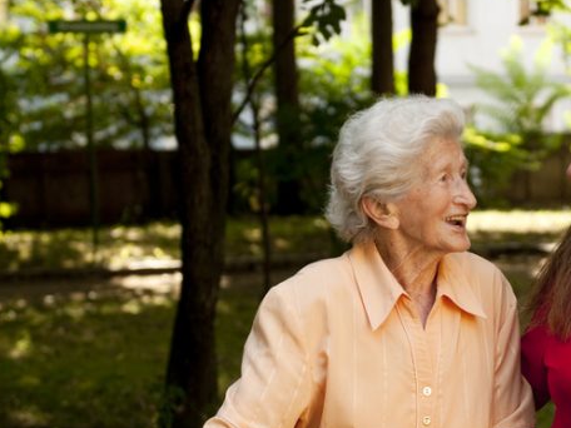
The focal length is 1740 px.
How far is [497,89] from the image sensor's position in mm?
35636

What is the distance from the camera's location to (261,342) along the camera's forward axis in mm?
3309

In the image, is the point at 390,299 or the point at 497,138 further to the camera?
the point at 497,138

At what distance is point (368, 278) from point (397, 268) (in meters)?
0.06

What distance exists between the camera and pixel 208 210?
9063 millimetres

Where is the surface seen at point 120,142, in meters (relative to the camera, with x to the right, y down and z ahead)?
(-2.93, -1.28, 31.55)

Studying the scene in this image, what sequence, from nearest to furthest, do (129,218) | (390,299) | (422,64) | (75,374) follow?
(390,299), (75,374), (422,64), (129,218)

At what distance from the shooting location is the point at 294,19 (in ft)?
86.9

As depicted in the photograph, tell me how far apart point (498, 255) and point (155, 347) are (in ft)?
29.7

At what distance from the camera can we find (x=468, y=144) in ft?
93.6

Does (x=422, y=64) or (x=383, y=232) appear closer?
(x=383, y=232)

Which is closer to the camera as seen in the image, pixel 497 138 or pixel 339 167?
pixel 339 167

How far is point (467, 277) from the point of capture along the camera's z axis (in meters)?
3.39

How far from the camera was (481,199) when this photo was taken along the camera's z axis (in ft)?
101

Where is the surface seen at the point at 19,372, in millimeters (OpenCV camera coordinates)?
(-2060, 1232, 13684)

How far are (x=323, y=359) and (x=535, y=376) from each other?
432 mm

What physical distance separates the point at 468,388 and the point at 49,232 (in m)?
24.5

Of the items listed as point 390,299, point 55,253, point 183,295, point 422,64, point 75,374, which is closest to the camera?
point 390,299

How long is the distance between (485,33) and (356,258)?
133 ft

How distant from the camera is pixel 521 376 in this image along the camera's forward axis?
3.42 meters

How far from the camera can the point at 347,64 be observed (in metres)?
30.1

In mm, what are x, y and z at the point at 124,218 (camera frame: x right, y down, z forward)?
(-2615, 76, 28719)

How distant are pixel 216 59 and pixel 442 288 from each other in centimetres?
594
